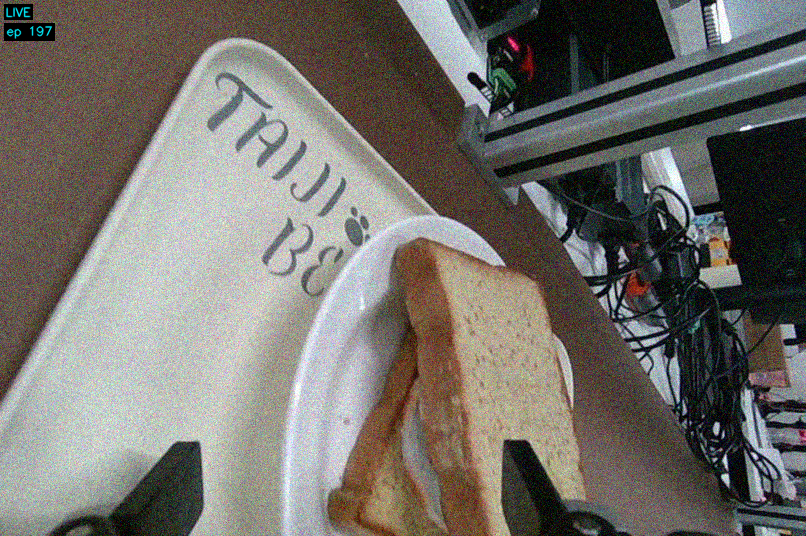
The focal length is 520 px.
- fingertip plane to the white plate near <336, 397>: 6.5 cm
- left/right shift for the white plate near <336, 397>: left: 1.2 cm
